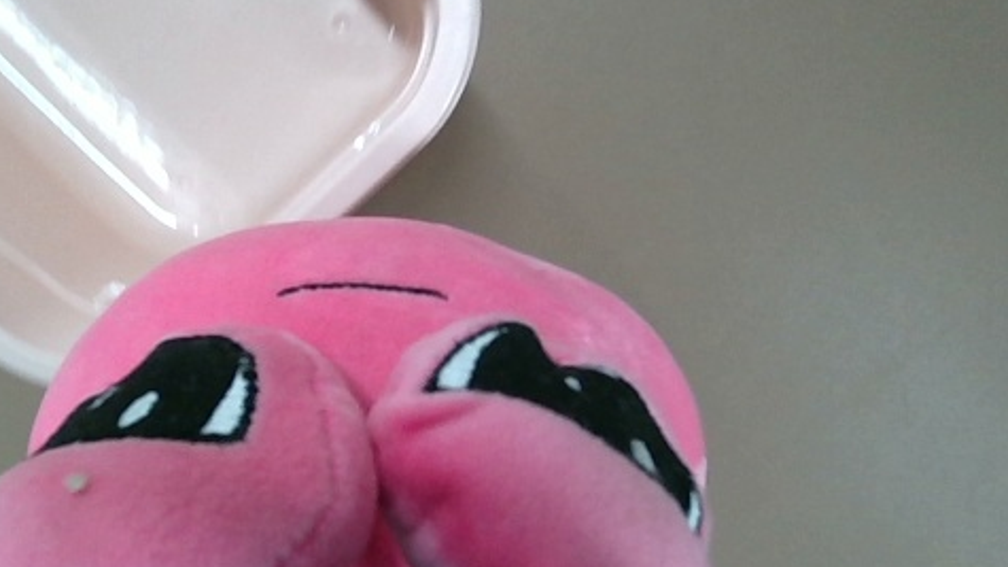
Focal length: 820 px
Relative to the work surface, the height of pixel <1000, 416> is 0 mm.
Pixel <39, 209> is 19 mm above the work surface.
